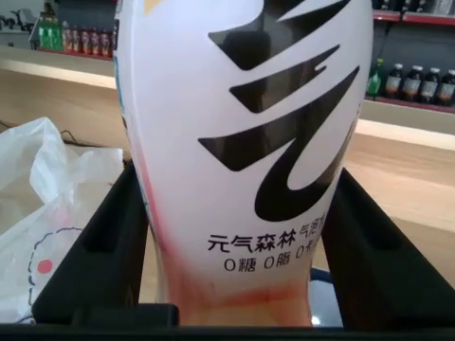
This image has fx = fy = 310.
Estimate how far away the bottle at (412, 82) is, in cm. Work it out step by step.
Physical size ≈ 17.6 cm
Edge pixels: (408, 101), (416, 66)
Apparent size = √((416 - 408)² + (101 - 66)²) = 36 px
Distance from the camera = focal length · physical size / apparent size = 310 · 17.6 / 36 = 151.6 cm
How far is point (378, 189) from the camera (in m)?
0.468
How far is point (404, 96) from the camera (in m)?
1.610
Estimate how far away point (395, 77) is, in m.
1.613
